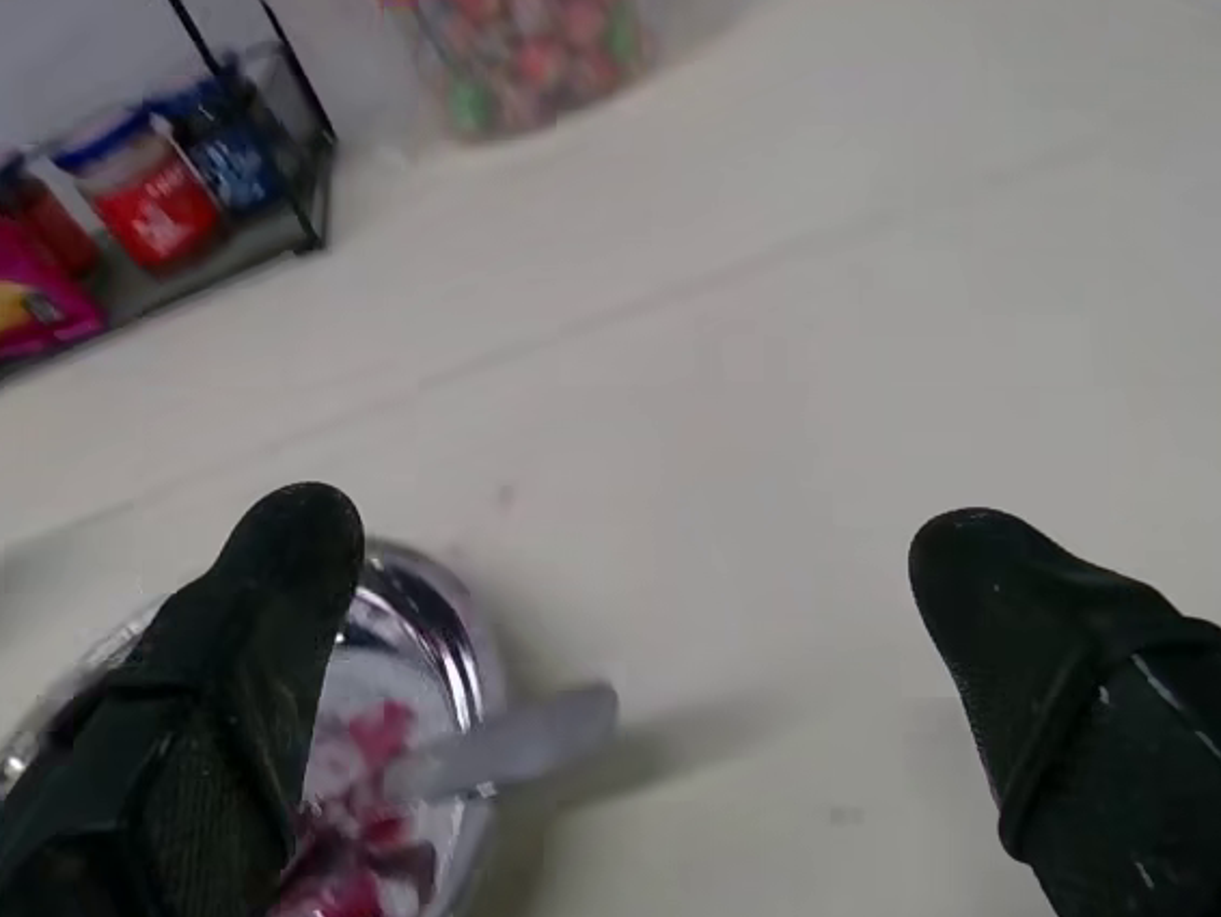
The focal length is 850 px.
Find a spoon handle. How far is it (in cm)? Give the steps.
Pixel: (512, 741)
Opposite edges: (392, 794), (617, 704)
Size in the image = sqrt((617 - 392)^2 + (794 - 704)^2) = 242 px
Actual size ≈ 4.5 cm
Distance = focal length * actual size / size in the image = 850 * 4.5 / 242 = 15.8 cm
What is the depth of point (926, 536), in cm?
10.0
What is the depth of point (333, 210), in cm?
48.1
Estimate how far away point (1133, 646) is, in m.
0.07
